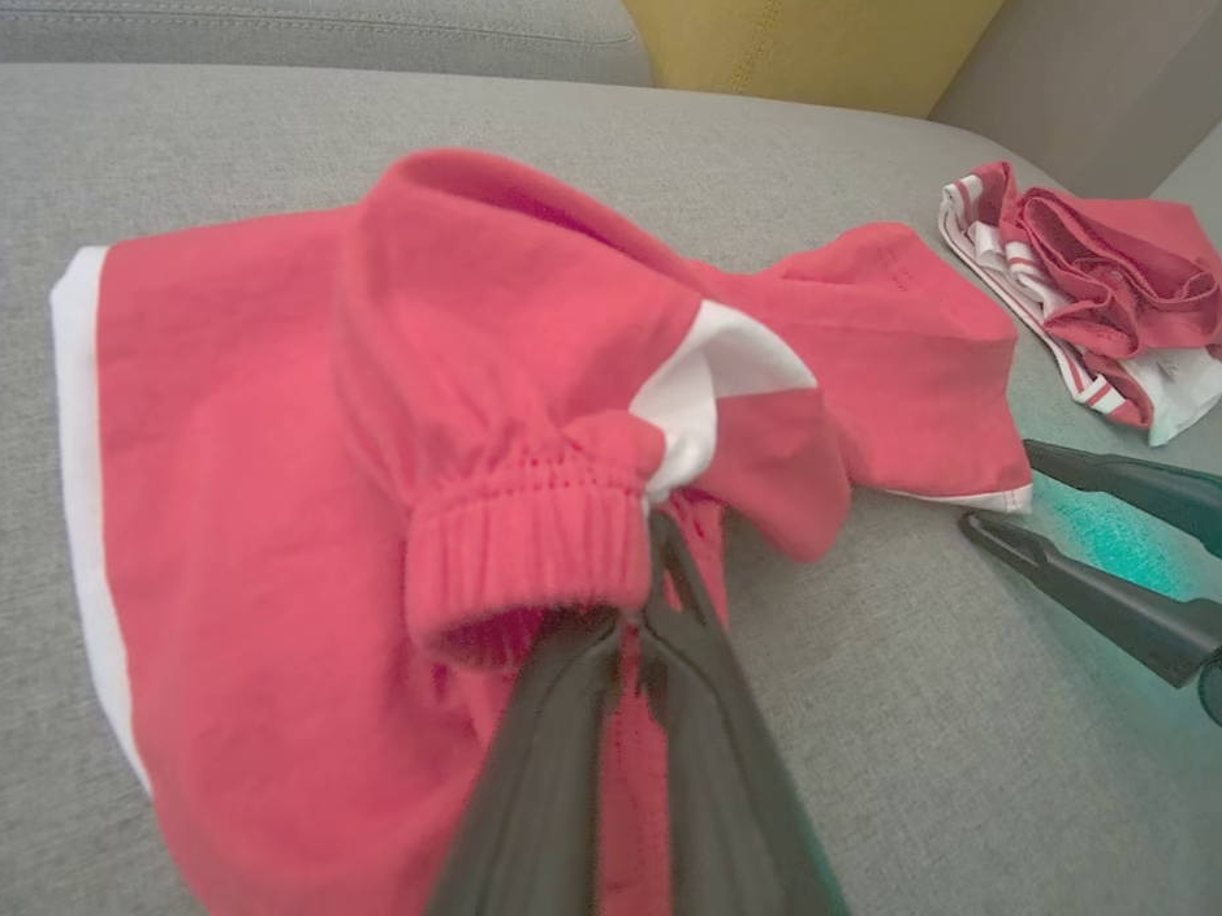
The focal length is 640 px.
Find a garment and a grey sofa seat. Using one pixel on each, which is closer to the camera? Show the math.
Garment: pixel (289, 592), depth: about 12.4 cm
Grey sofa seat: pixel (1028, 783), depth: about 19.1 cm
Comparison: 12.4 < 19.1
Closer: garment
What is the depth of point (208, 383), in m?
0.15
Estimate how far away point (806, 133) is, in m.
0.41
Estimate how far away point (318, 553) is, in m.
0.13
